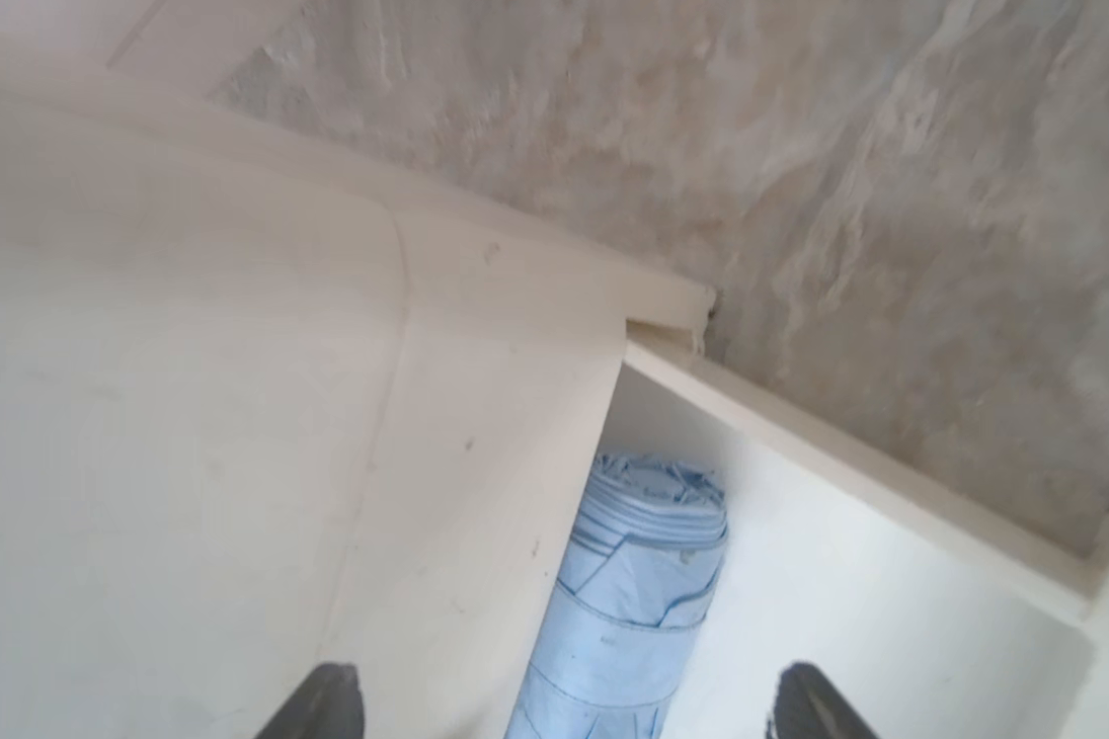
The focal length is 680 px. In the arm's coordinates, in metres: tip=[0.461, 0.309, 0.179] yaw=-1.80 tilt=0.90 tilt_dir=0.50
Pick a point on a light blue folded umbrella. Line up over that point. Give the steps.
Light blue folded umbrella: pixel (617, 659)
Going straight down, the gripper lands at: (886, 540)
Error right in the picture: about -0.062 m
Error up in the picture: about -0.032 m
Picture right, in the arm's axes = (cos(yaw), sin(yaw)) = (cos(-1.80), sin(-1.80)) = (-0.227, -0.974)
Picture up, in the arm's axes = (-sin(yaw), cos(yaw)) = (0.974, -0.227)
Move = error right * picture right + error up * picture up = -0.062 * (-0.227, -0.974) + (-0.032) * (0.974, -0.227) = (-0.017, 0.068) m
New position = tip + move = (0.461, 0.309) + (-0.017, 0.068) = (0.444, 0.377) m
Distance to move = sqrt((-0.017)^2 + 0.068^2) = 0.070 m
Lined up before moving (within 0.02 m)? 0.070 >= 0.02, so no
